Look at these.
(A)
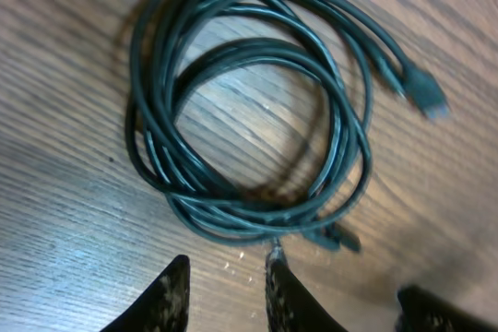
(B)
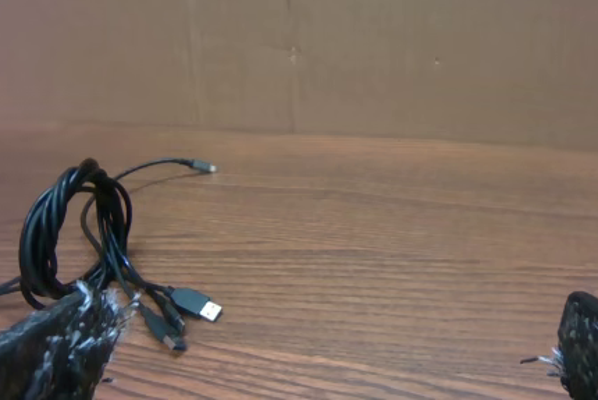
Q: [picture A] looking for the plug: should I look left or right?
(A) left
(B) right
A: B
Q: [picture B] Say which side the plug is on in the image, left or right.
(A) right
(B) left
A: B
